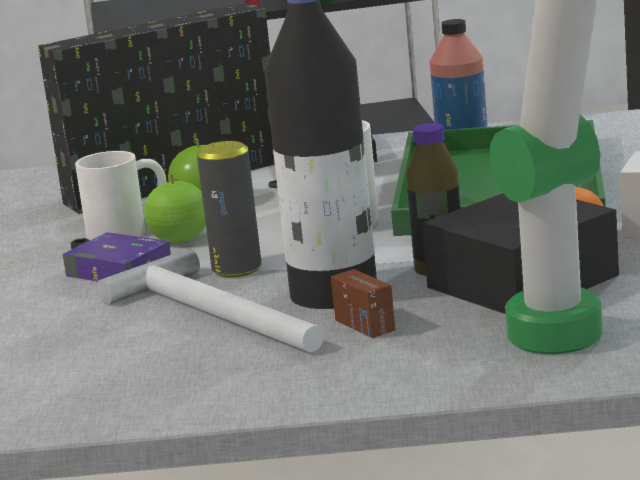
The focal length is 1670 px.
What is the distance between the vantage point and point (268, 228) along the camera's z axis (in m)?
1.868

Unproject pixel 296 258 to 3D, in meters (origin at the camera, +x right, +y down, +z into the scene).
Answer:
(-0.023, 0.018, 1.618)

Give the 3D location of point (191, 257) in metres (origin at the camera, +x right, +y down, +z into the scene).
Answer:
(-0.134, 0.018, 1.738)

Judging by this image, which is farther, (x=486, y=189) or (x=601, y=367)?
(x=486, y=189)

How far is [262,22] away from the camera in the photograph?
204.2 centimetres

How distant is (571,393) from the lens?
1389mm

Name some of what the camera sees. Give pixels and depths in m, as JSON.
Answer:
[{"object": "mug", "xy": [113, 192], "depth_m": 1.853}, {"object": "bottle", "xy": [429, 185], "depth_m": 1.643}]

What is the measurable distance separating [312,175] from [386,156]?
0.519 meters

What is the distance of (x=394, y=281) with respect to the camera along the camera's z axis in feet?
5.492

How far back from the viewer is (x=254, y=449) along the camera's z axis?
4.564 feet

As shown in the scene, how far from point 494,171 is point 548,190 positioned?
5.5 centimetres

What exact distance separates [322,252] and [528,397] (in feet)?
0.977

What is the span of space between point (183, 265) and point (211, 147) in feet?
0.415

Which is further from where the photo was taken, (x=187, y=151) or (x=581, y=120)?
(x=187, y=151)

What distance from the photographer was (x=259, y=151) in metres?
2.085

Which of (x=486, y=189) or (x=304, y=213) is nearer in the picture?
(x=304, y=213)

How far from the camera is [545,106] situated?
1394 mm

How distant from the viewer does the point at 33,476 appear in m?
1.400
